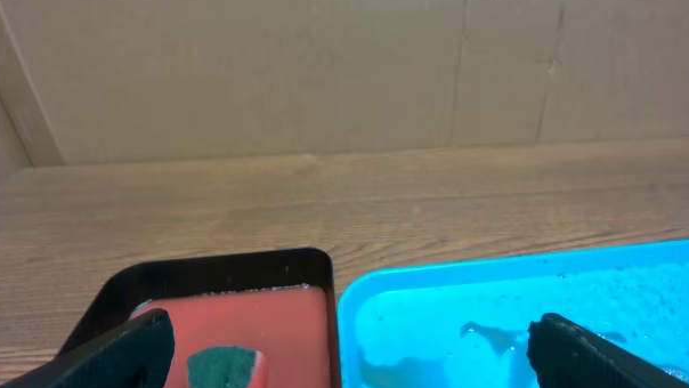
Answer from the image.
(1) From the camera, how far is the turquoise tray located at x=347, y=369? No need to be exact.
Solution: 0.27 m.
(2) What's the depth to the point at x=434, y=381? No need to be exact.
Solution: 0.26 m.
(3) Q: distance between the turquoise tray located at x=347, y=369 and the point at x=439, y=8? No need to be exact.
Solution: 0.49 m.
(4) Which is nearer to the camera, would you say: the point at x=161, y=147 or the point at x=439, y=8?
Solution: The point at x=439, y=8.
